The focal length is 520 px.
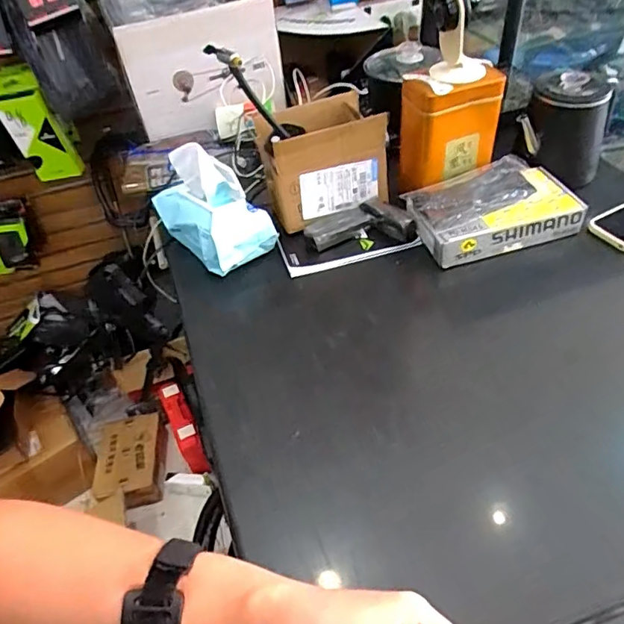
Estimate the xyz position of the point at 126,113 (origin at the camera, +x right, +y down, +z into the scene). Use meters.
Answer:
(-0.450, -0.481, 1.256)

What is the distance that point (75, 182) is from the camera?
4.510 feet

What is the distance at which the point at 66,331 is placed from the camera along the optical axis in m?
1.518

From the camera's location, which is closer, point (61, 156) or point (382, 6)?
point (61, 156)

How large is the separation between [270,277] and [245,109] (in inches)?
16.42

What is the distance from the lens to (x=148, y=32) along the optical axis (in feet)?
3.407

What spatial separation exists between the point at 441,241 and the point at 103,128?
3.118ft

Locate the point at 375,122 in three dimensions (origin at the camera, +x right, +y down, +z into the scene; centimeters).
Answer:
(9.5, -28.6, 78.3)

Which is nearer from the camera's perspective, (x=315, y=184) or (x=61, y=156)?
(x=315, y=184)

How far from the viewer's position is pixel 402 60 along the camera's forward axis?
1005 millimetres

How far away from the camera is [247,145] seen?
41.78 inches

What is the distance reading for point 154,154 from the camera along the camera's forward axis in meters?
1.020

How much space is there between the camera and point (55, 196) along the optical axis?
1.392m

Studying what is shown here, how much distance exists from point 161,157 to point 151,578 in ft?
2.754

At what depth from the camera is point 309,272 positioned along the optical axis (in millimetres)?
793

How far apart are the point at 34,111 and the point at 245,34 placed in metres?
0.461

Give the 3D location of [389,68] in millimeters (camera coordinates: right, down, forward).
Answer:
(153, -481, 1022)

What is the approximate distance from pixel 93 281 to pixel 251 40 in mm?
844

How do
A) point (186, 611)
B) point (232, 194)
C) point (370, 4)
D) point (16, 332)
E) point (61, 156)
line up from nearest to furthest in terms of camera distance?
point (186, 611) → point (232, 194) → point (61, 156) → point (370, 4) → point (16, 332)

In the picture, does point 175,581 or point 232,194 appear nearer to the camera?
point 175,581

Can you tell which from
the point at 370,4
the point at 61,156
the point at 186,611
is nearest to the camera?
the point at 186,611

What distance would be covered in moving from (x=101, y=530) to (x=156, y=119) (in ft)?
3.269

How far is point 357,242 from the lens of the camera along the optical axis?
2.667ft
